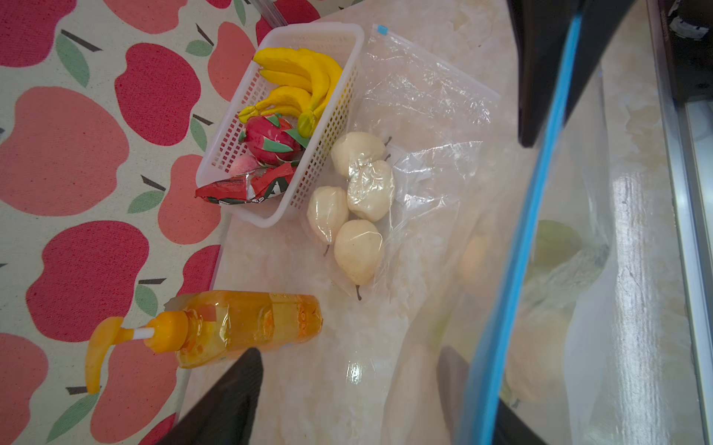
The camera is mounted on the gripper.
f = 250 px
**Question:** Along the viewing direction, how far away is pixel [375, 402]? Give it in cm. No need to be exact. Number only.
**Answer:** 34

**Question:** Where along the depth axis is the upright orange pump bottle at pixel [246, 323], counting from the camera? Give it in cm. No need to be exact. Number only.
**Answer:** 29

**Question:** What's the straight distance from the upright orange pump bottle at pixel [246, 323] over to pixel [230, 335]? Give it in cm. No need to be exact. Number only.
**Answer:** 2

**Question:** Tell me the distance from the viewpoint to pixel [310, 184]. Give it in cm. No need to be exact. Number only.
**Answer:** 44

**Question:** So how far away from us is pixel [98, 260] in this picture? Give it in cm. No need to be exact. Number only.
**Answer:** 42

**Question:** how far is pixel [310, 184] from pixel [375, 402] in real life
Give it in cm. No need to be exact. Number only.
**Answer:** 33

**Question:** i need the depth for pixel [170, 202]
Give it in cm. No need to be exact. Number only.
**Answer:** 51

